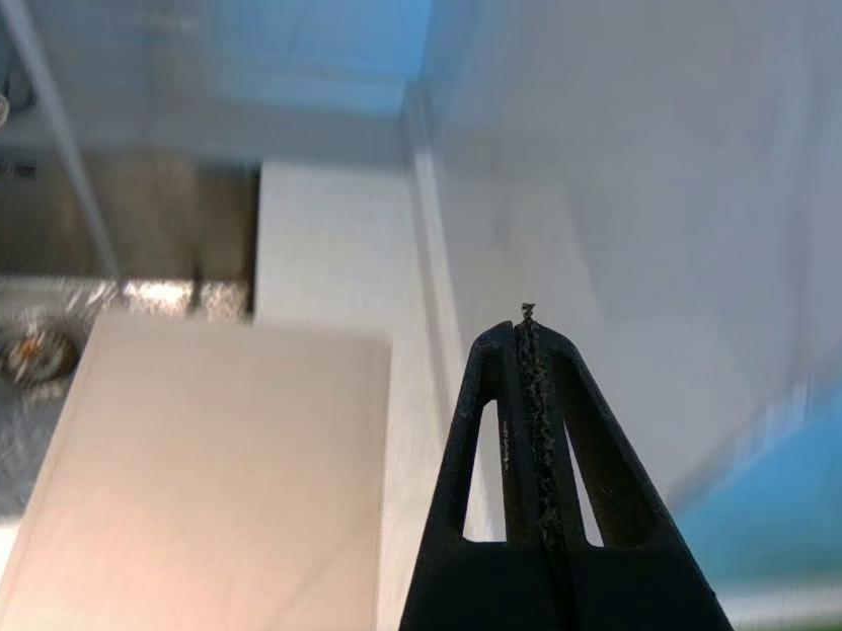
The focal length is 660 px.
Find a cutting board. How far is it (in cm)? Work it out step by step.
Location: (185, 601)
Endpoints: (25, 513), (378, 535)
Size in the image = sqrt((378 - 25)**2 + (535 - 513)**2) = 354 px
Real size ~ 25.3 cm
Distance from the camera = focal length * real size / size in the image = 660 * 25.3 / 354 = 47.2 cm
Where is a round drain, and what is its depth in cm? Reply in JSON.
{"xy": [32, 350], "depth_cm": 75.1}
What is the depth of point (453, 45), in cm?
59.6
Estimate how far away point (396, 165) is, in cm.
73.4
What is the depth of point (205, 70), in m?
0.718
